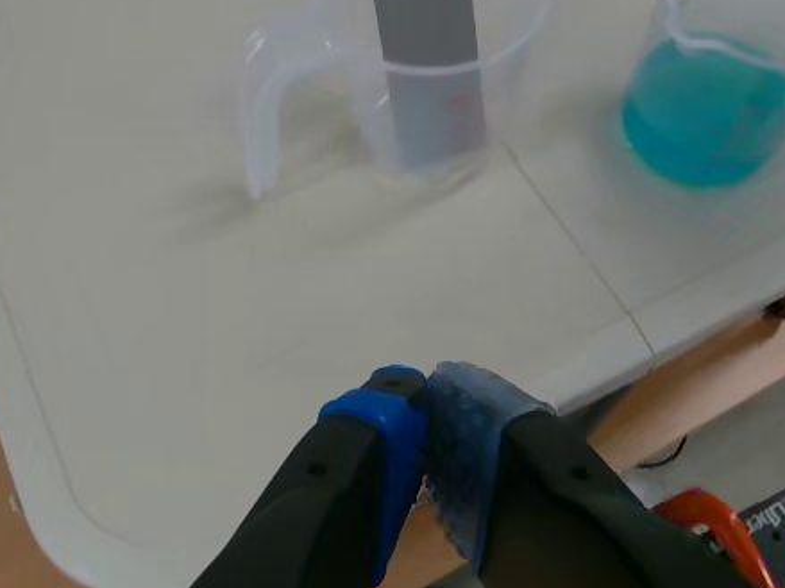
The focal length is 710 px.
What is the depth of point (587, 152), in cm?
34.8
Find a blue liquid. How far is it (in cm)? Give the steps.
Position in the image: (709, 117)
Edge pixels: (629, 95), (778, 143)
Size in pixels = √((778 − 629)² + (143 − 95)²) = 157 px
Physical size ≈ 6.9 cm
Depth = focal length × physical size / size in pixels = 710 × 6.9 / 157 = 31.2 cm
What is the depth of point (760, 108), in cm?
28.4
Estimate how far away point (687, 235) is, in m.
0.329
